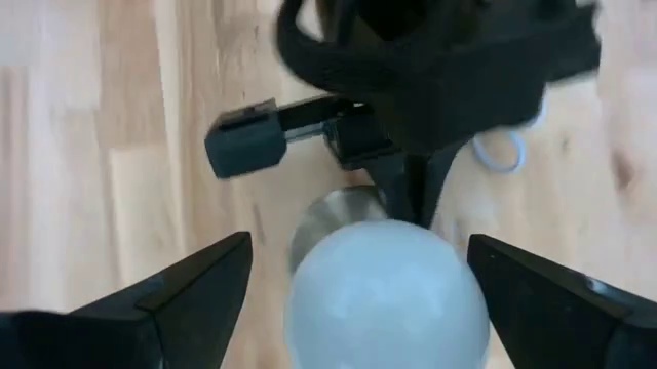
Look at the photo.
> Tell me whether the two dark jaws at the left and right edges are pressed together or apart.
The two dark jaws are apart, with a pale round object between them.
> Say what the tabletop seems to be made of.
The tabletop seems to be made of light-coloured wood.
> the 3d offset from hand to the spot seen at [385, 292] in hand frame
(Unit: inches) No need to be exact. Use signs: + is right and up and forward.
(0, 0, -1)
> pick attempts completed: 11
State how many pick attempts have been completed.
11 pick attempts have been completed.
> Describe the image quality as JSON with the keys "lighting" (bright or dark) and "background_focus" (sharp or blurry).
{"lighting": "bright", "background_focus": "blurry"}
